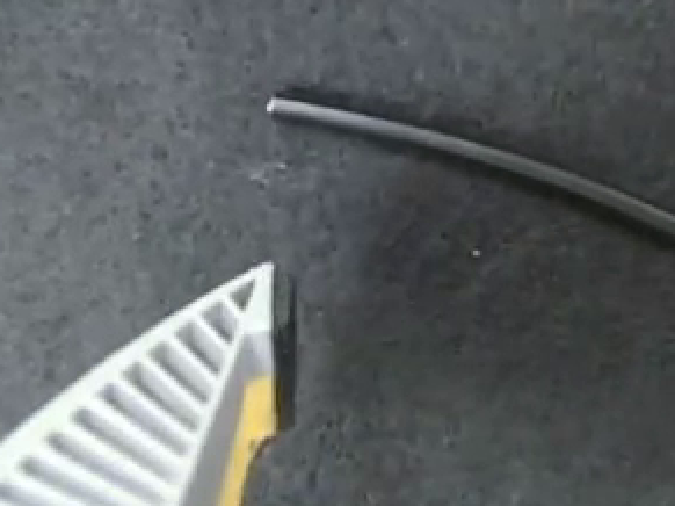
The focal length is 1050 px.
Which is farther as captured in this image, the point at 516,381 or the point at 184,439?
the point at 516,381

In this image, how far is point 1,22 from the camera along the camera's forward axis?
5.19 inches

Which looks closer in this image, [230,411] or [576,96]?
[230,411]

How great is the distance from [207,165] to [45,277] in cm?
2.6

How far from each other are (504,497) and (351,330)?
31mm

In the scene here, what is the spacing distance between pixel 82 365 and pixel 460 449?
51mm

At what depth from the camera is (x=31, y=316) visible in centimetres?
14.1

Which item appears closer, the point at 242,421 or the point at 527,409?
the point at 242,421

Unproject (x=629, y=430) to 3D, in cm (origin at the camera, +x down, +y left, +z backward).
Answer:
(2.3, -3.8, -14.3)

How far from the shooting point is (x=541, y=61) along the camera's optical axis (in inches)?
5.17

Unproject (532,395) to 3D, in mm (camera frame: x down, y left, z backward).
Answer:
(19, -26, -142)

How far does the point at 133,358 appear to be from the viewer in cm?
10.7

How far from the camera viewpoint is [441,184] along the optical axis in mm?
135

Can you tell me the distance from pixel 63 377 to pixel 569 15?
81 millimetres

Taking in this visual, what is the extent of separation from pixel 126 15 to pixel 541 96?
54 mm

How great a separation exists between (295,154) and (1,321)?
0.04m

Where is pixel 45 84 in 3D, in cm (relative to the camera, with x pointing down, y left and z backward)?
(-2.1, 3.7, -13.4)

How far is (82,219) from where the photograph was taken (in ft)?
0.45

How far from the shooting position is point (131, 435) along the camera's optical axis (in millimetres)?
98

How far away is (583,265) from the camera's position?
13.7cm

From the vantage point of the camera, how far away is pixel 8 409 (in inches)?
5.66
